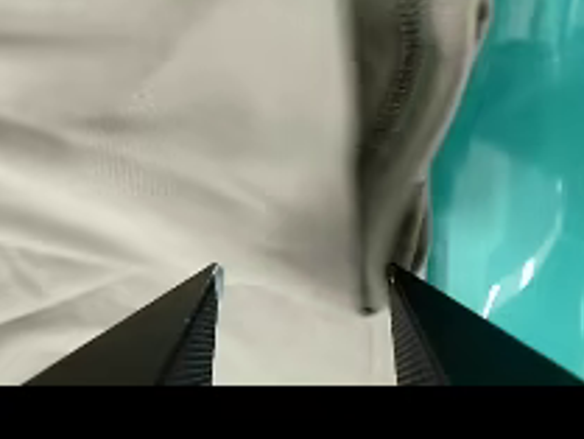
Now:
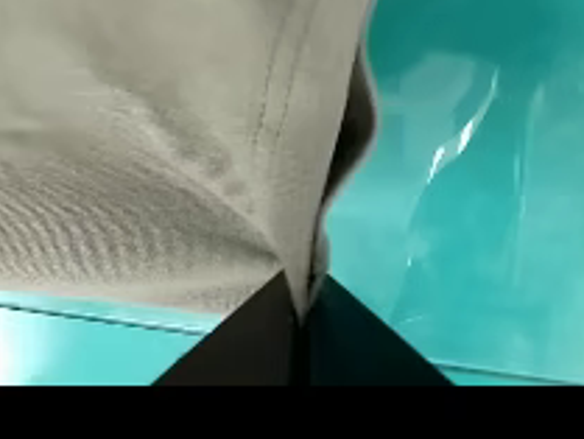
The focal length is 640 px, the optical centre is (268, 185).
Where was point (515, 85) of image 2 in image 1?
out of view
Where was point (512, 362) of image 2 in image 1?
out of view
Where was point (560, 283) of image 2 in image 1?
out of view
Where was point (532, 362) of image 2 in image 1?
out of view
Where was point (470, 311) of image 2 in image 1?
out of view
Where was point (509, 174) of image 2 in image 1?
out of view
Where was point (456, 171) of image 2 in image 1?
out of view
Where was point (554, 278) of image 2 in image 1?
out of view
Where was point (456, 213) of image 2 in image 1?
out of view
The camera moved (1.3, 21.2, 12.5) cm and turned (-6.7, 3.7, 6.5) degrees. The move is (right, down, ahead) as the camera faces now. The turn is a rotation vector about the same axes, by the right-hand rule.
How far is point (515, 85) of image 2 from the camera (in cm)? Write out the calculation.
Same point in image 1: out of view, so can't triangulate
Depth by eye ≈ 22.1 cm
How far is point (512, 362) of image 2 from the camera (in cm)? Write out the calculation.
Same point in image 1: out of view, so can't triangulate
Depth by eye ≈ 28.7 cm
